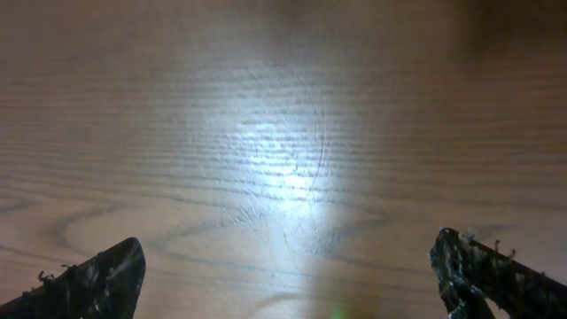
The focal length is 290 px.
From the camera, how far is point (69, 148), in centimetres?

roughly 20.0 cm

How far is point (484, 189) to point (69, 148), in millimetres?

roughly 272 mm

